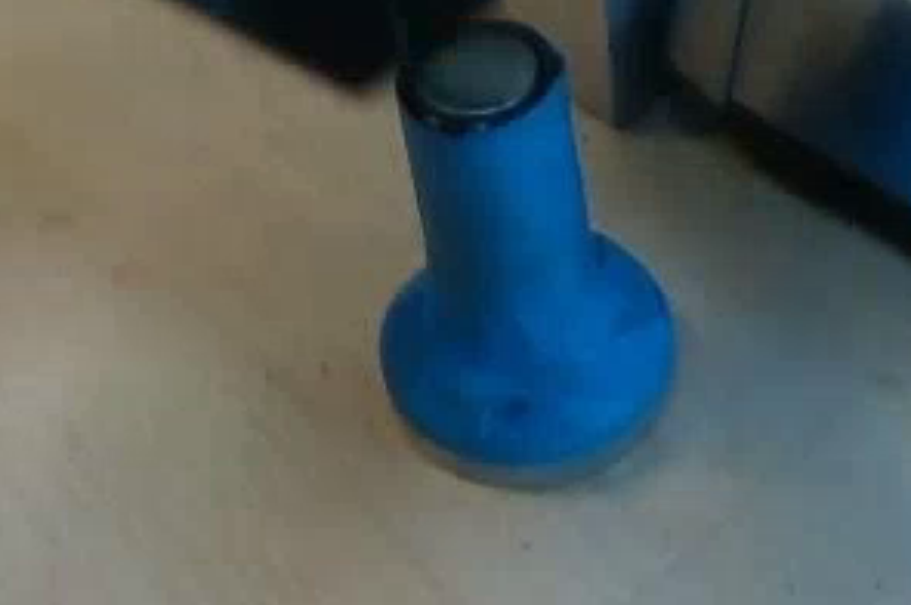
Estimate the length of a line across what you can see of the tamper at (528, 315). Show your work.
True size: about 7.5 cm
Endpoints: (528, 26), (528, 479)
Apparent size = 479 - 26 = 453 px
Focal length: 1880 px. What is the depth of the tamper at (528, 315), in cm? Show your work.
Depth = focal length * true size / apparent size = 1880 * 7.5 / 453 = 31.1 cm
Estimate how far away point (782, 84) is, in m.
0.339
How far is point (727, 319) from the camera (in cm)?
33.8
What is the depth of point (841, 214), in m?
0.350
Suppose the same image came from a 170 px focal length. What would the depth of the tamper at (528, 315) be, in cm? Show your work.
Depth = focal length * true size / apparent size = 170 * 7.5 / 453 = 2.8 cm
